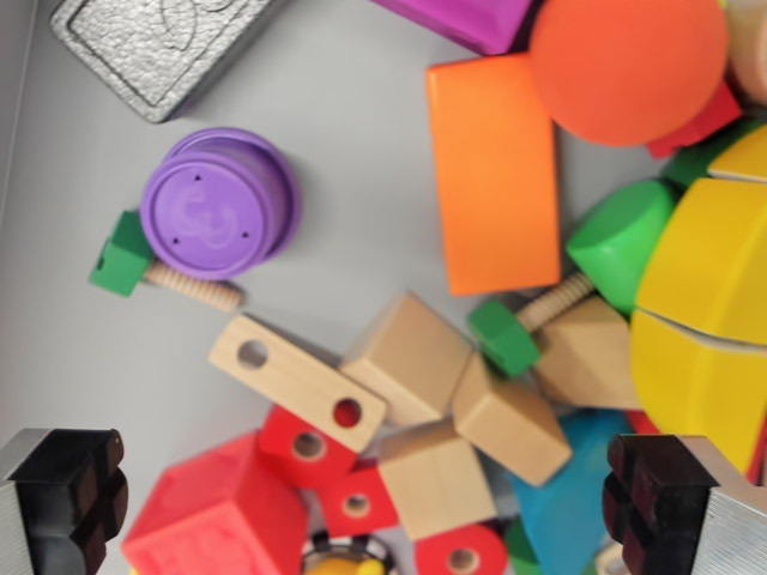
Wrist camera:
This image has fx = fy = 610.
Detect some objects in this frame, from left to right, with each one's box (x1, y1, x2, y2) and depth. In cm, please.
silver embossed metal box: [52, 0, 283, 122]; 21.8 cm
green block: [89, 212, 155, 297]; 23.6 cm
red cube block: [122, 434, 307, 575]; 24.8 cm
purple plastic cup: [140, 128, 301, 279]; 22.6 cm
natural wooden block: [210, 316, 386, 452]; 28.1 cm
red cube block: [258, 406, 357, 489]; 28.6 cm
red cube block: [316, 460, 399, 538]; 30.7 cm
natural wooden block: [340, 292, 472, 425]; 26.6 cm
natural wooden block: [379, 419, 497, 540]; 28.3 cm
orange rectangular block: [427, 55, 561, 295]; 23.1 cm
natural wooden block: [453, 352, 572, 485]; 24.7 cm
green block: [469, 299, 539, 377]; 24.9 cm
blue block: [508, 410, 633, 575]; 25.5 cm
orange round block: [530, 0, 727, 146]; 18.2 cm
natural wooden block: [533, 296, 641, 410]; 26.2 cm
green block: [566, 180, 677, 315]; 22.8 cm
yellow curved block: [632, 310, 767, 472]; 20.1 cm
yellow curved block: [638, 180, 767, 345]; 19.8 cm
green block: [660, 119, 762, 190]; 23.7 cm

